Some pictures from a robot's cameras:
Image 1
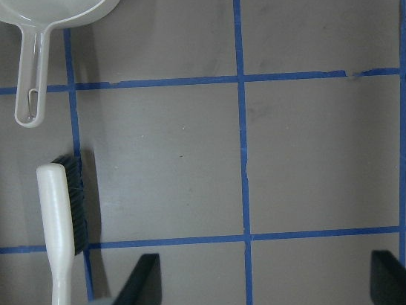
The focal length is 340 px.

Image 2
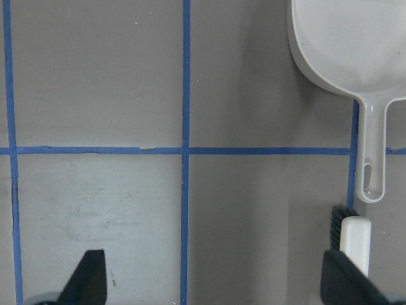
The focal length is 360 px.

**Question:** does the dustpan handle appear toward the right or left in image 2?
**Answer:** right

